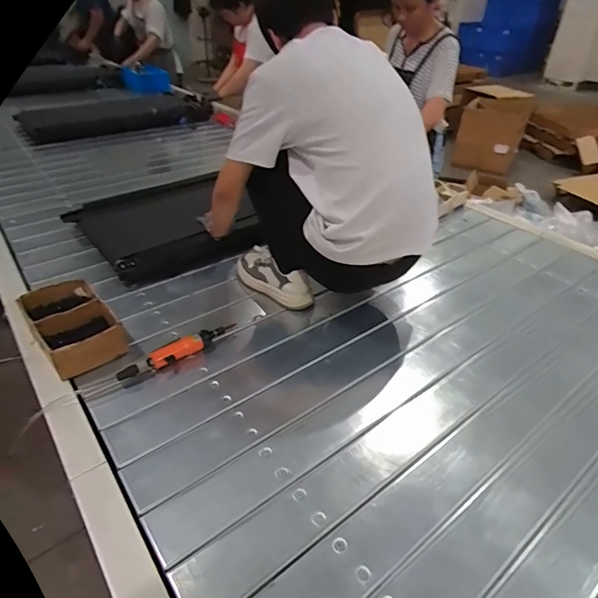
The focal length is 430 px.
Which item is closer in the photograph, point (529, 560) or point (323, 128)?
point (529, 560)

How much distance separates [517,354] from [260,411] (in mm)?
628

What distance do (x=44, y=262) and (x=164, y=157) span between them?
1.010 m

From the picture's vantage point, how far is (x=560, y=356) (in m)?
1.035

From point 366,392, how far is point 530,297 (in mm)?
654

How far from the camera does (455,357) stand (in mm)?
1030

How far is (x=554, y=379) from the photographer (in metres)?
0.967

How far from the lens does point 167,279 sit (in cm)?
125.5

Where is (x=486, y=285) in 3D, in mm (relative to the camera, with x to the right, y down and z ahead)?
(567, -42, 1301)

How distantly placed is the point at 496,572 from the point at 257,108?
96.3cm

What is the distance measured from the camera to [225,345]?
1027 millimetres

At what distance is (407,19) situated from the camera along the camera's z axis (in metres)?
1.728

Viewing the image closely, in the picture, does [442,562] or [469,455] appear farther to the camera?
[469,455]

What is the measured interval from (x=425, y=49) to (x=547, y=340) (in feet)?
4.442

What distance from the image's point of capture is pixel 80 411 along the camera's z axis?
852 millimetres

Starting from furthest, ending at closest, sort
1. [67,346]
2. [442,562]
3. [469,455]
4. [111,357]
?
[111,357] → [67,346] → [469,455] → [442,562]

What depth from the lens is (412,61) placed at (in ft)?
6.120

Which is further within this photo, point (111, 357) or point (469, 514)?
point (111, 357)

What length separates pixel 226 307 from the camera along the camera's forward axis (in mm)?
1134

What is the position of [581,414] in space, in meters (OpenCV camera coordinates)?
(0.588, 0.240, 0.893)

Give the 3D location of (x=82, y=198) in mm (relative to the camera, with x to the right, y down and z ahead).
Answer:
(-896, -415, 1779)

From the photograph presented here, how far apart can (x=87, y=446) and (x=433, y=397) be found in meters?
0.703

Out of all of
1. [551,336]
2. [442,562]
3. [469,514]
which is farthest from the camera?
[551,336]
